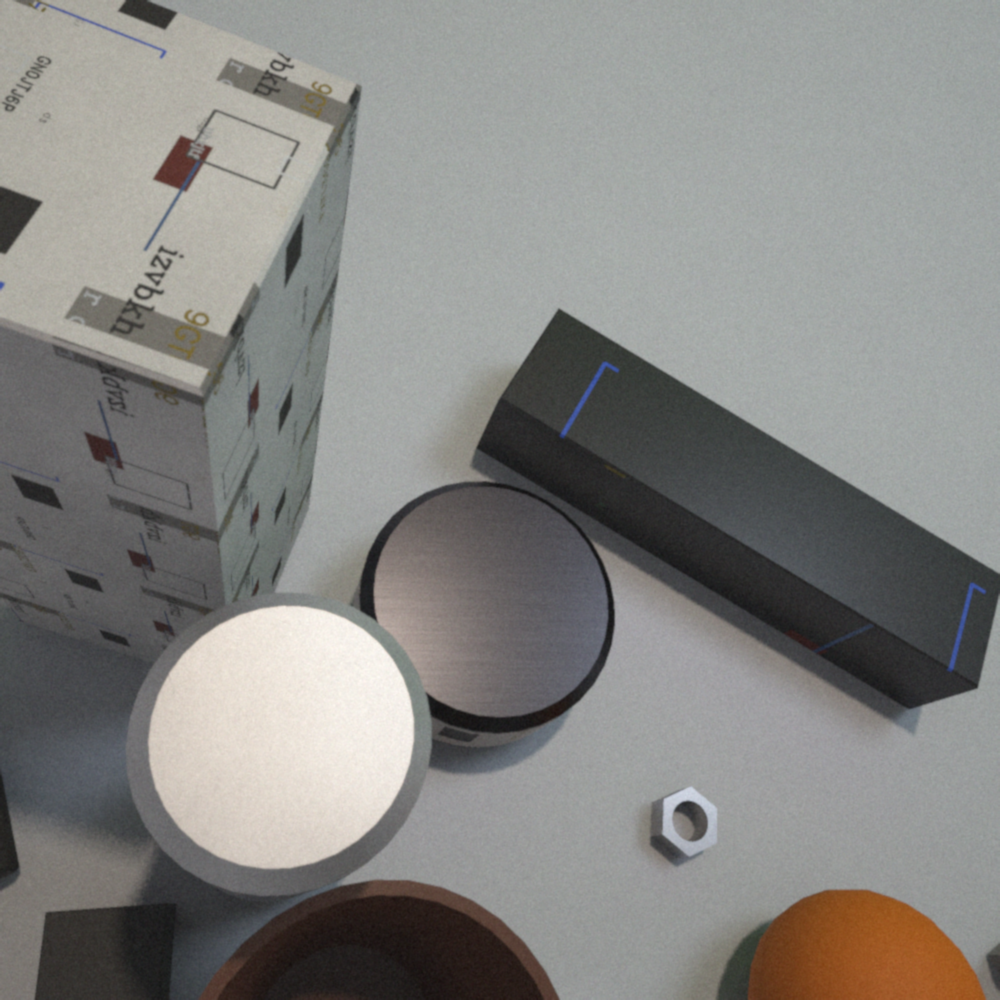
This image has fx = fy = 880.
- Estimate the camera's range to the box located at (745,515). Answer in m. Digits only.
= 0.312
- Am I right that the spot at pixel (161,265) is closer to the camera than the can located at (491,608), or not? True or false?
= true
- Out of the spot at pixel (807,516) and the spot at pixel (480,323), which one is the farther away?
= spot at pixel (480,323)
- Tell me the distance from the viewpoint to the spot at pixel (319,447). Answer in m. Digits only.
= 0.325
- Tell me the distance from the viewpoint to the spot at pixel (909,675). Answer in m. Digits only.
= 0.321
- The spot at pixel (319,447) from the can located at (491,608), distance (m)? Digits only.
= 0.096
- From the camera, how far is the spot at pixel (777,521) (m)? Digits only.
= 0.315
